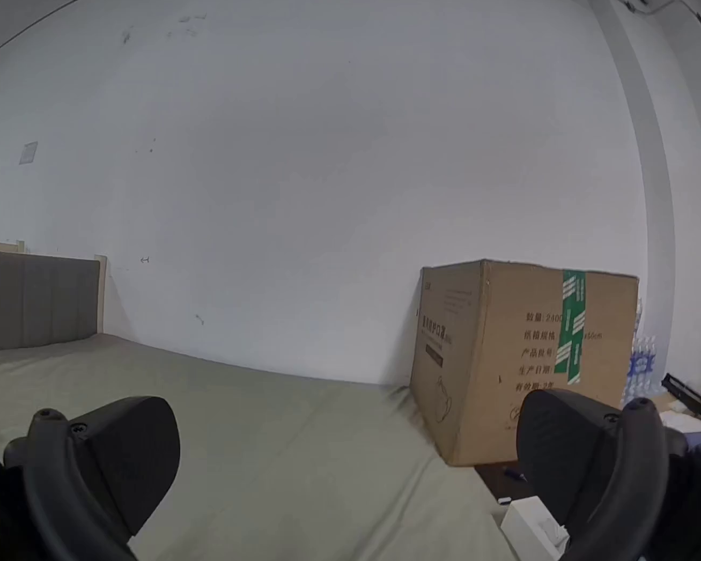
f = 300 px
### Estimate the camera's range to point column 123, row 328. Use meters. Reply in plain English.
The estimated depth of point column 123, row 328 from the camera is 1.223 meters.

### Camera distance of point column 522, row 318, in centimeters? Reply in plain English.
From the lens, point column 522, row 318 is about 62.1 centimeters away.

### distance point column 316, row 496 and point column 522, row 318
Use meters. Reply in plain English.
Taking depth into account, point column 316, row 496 and point column 522, row 318 are 0.568 meters apart.

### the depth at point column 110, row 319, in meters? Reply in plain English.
The distance between the lens and point column 110, row 319 is 1.220 meters.

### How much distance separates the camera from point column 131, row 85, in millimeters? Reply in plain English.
Point column 131, row 85 appears at a camera distance of 1212 millimeters.

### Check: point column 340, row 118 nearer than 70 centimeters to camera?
no

